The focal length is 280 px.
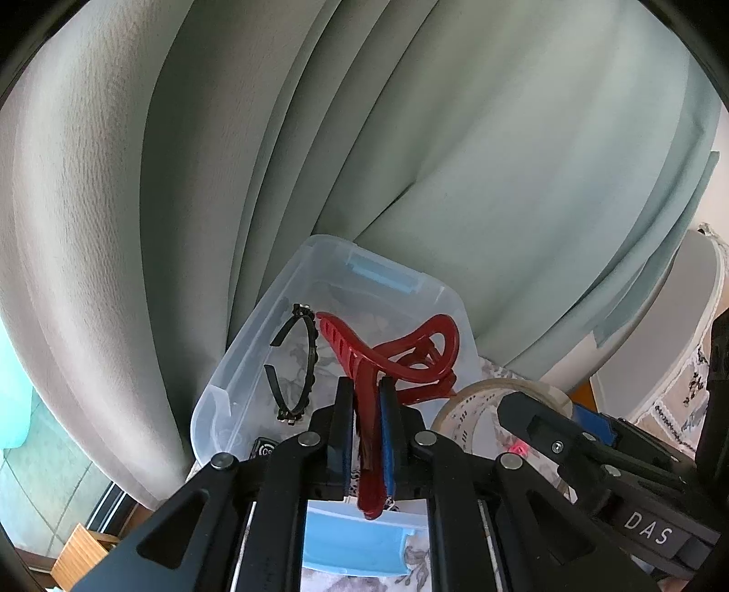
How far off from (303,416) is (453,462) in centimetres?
28.5

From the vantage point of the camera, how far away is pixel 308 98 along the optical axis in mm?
208

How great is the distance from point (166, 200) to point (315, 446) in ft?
0.503

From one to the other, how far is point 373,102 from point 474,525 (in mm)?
399

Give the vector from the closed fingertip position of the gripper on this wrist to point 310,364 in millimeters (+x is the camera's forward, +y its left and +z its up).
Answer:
(245, 70, -36)

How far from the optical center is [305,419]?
321 millimetres

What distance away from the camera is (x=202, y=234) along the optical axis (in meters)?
0.156

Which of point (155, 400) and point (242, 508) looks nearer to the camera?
point (242, 508)

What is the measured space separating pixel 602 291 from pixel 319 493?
1.795 feet

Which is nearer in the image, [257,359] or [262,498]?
[262,498]

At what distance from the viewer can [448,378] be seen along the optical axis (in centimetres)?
12.8

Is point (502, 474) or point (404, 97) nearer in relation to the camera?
point (502, 474)

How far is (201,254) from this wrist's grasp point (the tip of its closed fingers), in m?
0.136

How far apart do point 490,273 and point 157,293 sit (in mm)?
442

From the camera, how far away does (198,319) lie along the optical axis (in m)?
0.200

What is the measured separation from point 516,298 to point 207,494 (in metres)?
0.495

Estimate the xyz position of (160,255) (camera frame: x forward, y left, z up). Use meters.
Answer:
(0.144, 0.130, 0.037)

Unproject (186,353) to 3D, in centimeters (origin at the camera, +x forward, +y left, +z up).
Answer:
(21.2, 15.5, -3.6)

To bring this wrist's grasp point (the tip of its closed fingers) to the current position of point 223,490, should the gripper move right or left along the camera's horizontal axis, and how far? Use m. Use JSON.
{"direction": "left", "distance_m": 0.036}

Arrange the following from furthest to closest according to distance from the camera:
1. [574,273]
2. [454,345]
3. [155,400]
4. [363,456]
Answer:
[574,273]
[155,400]
[454,345]
[363,456]

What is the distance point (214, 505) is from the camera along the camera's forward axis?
50 mm

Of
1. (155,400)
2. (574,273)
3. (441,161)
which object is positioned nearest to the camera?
(155,400)

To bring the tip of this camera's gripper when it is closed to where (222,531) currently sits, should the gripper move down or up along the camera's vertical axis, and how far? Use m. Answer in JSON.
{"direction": "down", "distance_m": 0.017}

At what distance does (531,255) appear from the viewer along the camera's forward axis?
39.1 cm

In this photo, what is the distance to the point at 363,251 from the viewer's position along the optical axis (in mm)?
346

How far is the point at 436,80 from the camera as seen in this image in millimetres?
257

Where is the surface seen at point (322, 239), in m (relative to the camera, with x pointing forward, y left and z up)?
(0.324, 0.047, 0.087)
